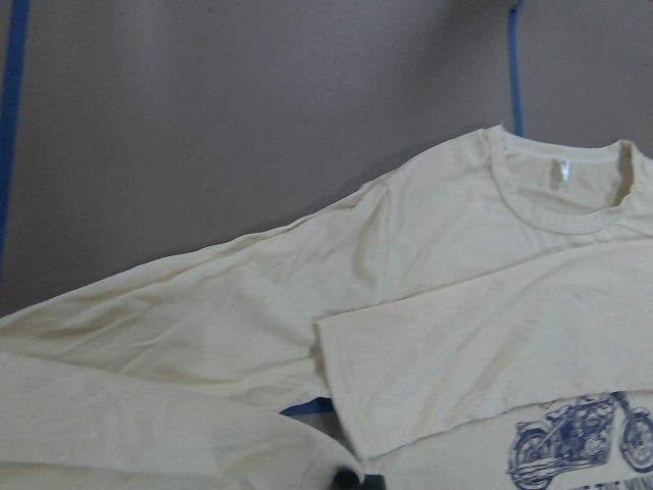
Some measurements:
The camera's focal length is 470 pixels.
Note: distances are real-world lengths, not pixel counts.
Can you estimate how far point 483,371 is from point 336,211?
About 0.17 meters, straight-line.
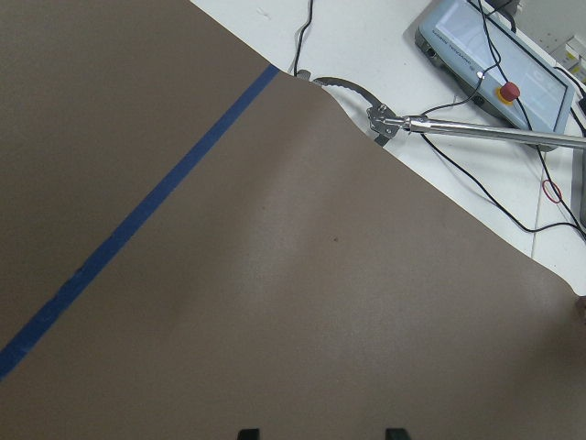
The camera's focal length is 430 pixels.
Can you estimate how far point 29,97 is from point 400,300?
About 0.29 meters, straight-line.
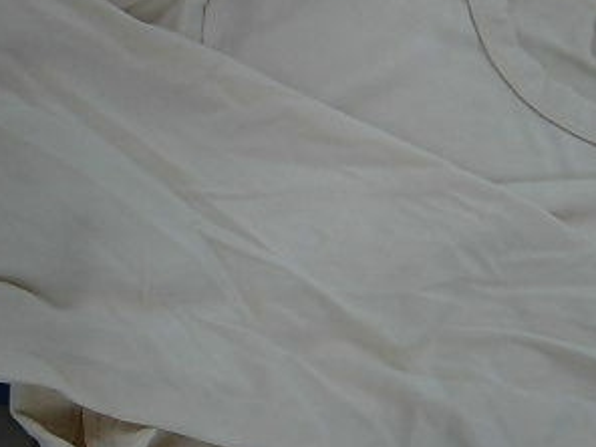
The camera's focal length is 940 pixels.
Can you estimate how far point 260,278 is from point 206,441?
About 0.06 meters, straight-line.
